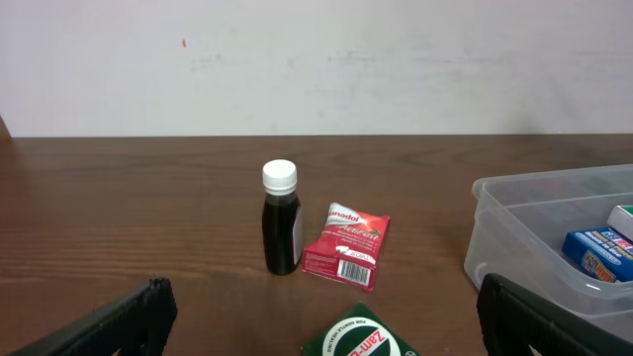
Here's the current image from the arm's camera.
Q: gripper aperture needed for the bottle at pixel (282, 206) (m)?
A: ~0.03 m.
Q: At what distance from the camera does the container at pixel (539, 206) appear (m)?
A: ~0.32 m.
Q: What's the camera's distance to the blue box at pixel (596, 247) (m)?
A: ~0.31 m.
